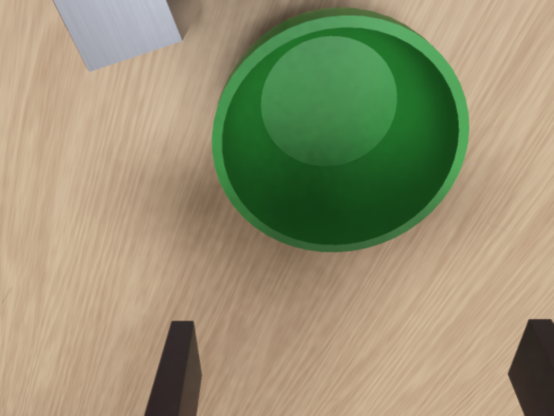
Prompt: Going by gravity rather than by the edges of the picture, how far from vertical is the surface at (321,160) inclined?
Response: approx. 90 deg

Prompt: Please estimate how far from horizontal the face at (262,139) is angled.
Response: approx. 52 deg

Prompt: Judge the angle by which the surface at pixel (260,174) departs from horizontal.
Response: approx. 69 deg

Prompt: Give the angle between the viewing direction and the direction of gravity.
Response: approx. 31 deg

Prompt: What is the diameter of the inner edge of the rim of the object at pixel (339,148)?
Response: approx. 8.2 cm

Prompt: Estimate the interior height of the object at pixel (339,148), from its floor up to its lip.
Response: approx. 4.2 cm

